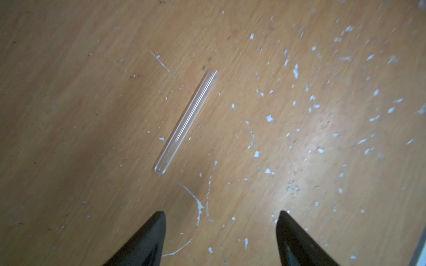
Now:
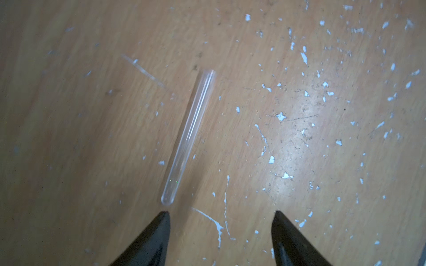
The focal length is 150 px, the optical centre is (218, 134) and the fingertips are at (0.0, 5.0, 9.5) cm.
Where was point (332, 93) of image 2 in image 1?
[318, 106]
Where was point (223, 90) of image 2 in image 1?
[223, 88]
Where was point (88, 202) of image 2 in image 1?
[95, 160]
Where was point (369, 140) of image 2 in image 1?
[350, 153]
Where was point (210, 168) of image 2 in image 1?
[201, 151]
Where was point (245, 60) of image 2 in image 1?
[245, 68]
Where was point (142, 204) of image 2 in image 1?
[138, 171]
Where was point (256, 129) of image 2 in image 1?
[246, 125]
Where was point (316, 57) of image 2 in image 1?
[306, 74]
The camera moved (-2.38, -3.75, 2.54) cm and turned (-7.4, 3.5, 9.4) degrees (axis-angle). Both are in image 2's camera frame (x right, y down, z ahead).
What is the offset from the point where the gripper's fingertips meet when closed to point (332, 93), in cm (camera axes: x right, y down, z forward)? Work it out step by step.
Same point in image 1: (318, 106)
Lens distortion: small
Without the rotation = (318, 106) rotated by (7.4, -3.5, -9.4) degrees = (301, 71)
Disparity in x = 301 − 332 = -31 px
Pixels from centre = 301 − 218 = 83 px
Depth = (focal length × move right − pixels from centre × move ahead) ÷ disparity = (150 × (-2.38) − 83 × 2.54) ÷ (-31) = (-357 − 210.82) ÷ (-31) = -567.82 ÷ (-31) = 18.3 cm
Right of the camera ≈ 14.0 cm
Down from the camera ≈ -4.8 cm
From the fingertips = (right, down, depth) − fingertips = (14.0, -4.8, 18.3) − (0.0, 5.0, 9.5) = (14.0, -9.8, 8.8) cm
Between the fingers? no
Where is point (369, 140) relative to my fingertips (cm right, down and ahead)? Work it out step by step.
Same point in image 1: (350, 153)
Lens distortion: small
Without the rotation = (350, 153) rotated by (7.4, -3.5, -9.4) degrees = (334, 113)
Disparity in x = 334 − 369 = -35 px
Pixels from centre = 334 − 218 = 116 px
Depth = (focal length × move right − pixels from centre × move ahead) ÷ disparity = (150 × (-2.38) − 116 × 2.54) ÷ (-35) = (-357 − 294.64) ÷ (-35) = -651.64 ÷ (-35) = 18.6 cm
Right of the camera ≈ 18.8 cm
Down from the camera ≈ 0.6 cm
From the fingertips = (right, down, depth) − fingertips = (18.8, 0.6, 18.6) − (0.0, 5.0, 9.5) = (18.8, -4.4, 9.1) cm
Between the fingers? no
